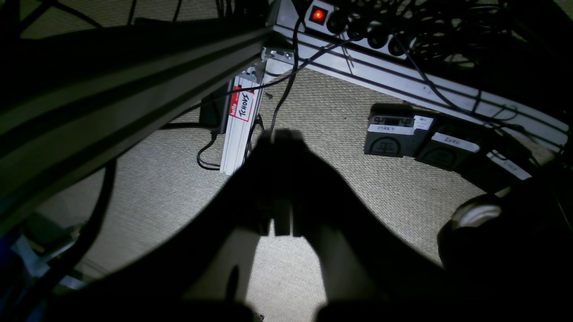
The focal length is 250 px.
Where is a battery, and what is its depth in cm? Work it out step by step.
Pixel: (400, 123)
Opposite edges: (368, 127), (427, 133)
Apparent span = √((427 − 368)² + (133 − 127)²) = 59 px
Actual span ≈ 13.1 cm
Depth = focal length × actual span ÷ apparent span = 250 × 13.1 ÷ 59 = 55.5 cm
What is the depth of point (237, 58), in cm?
32.7
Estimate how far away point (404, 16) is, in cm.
41.9
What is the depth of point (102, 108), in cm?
15.0
